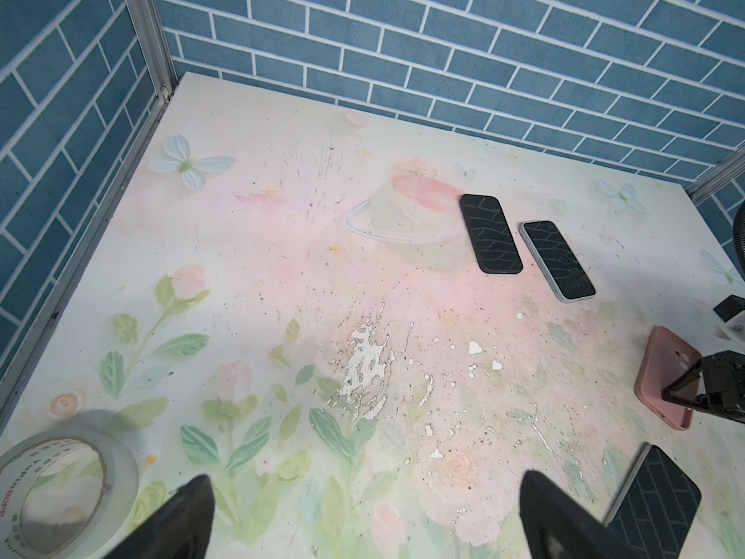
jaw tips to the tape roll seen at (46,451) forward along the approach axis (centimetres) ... 12.4
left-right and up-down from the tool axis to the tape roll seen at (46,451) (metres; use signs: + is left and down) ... 0.263, 0.129
